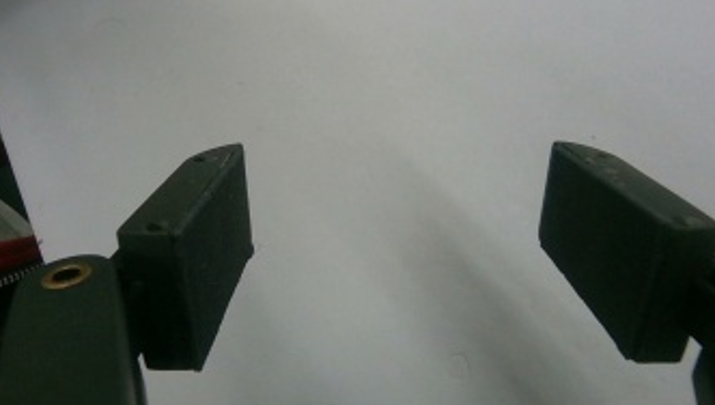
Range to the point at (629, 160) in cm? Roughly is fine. 15 centimetres
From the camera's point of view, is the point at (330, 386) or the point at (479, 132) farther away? the point at (479, 132)
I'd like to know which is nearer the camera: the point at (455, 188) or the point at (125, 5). the point at (455, 188)
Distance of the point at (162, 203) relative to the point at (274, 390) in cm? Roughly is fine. 9 centimetres
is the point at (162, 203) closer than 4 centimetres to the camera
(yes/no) no
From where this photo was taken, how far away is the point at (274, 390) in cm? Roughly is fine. 15 centimetres
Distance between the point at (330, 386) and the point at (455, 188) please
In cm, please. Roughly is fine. 8 centimetres
